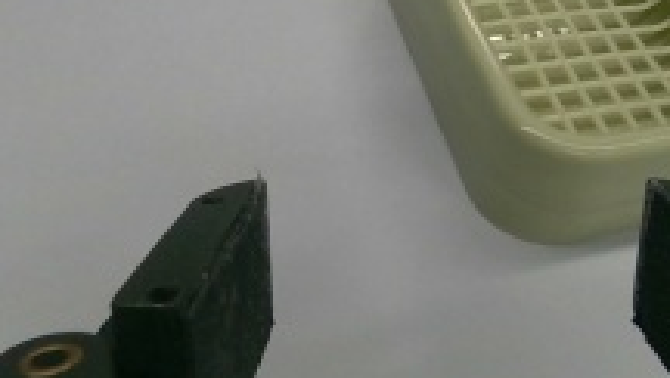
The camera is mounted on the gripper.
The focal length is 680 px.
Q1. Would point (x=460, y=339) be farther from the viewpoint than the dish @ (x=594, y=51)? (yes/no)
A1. No

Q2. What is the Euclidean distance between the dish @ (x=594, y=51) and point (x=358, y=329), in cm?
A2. Roughly 11 centimetres

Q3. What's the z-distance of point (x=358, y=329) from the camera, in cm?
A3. Roughly 15 centimetres

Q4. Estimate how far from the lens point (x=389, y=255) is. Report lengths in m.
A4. Roughly 0.17 metres

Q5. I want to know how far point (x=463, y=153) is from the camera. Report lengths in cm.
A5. Roughly 18 centimetres

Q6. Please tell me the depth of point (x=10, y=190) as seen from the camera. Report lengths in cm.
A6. Roughly 18 centimetres

